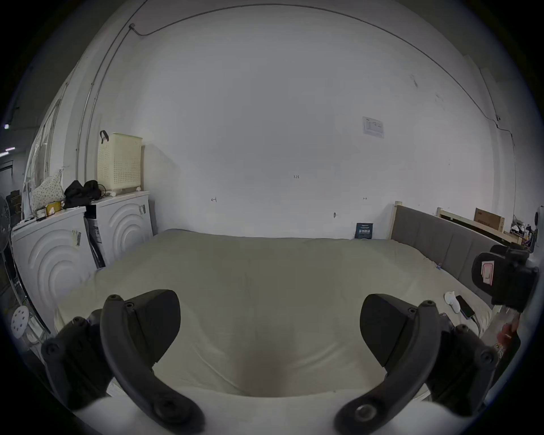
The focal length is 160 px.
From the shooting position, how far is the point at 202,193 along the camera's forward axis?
47.94 inches

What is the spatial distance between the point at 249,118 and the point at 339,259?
1177 mm

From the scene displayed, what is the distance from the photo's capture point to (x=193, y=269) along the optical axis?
695 millimetres

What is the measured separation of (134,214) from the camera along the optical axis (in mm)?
931

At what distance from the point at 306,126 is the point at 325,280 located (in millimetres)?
1071

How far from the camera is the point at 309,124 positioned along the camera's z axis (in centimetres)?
108.3

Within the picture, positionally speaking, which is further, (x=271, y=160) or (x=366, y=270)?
(x=271, y=160)

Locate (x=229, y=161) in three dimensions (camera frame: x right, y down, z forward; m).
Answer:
(-0.332, -0.435, 1.156)

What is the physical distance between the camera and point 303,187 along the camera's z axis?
1201 mm

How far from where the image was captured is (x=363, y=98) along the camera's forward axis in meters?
1.001

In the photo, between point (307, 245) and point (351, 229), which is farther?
point (351, 229)

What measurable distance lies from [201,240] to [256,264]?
50.2cm

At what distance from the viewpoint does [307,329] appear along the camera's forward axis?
0.414 m

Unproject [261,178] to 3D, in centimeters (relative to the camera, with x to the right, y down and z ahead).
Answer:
(-8.1, -30.1, 118.7)

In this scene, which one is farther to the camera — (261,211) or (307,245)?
(261,211)

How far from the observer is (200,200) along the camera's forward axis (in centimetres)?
123.1

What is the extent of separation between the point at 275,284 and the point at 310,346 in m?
0.320

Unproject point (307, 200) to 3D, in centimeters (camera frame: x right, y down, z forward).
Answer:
(27.3, -14.0, 122.2)

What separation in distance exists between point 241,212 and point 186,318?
91.7 centimetres

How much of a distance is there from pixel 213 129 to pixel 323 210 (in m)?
1.088

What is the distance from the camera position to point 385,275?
66.8 cm
